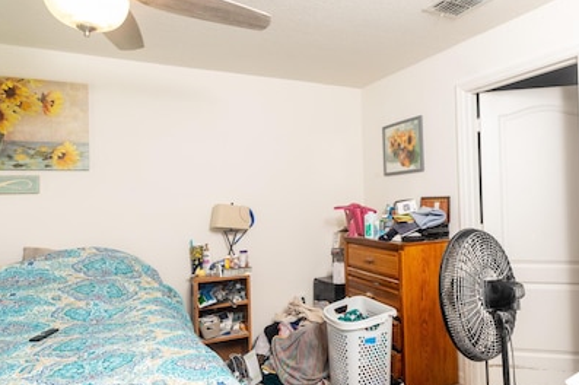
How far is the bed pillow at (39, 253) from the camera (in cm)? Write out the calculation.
Edges: (22, 251), (55, 251)
Actual size ≈ 19.8 cm
Size in pixels = 55 - 22 = 33 px
Focal length ≈ 390 px
Distance from the camera = focal length · actual size / size in pixels = 390 · 19.8 / 33 = 234.0 cm
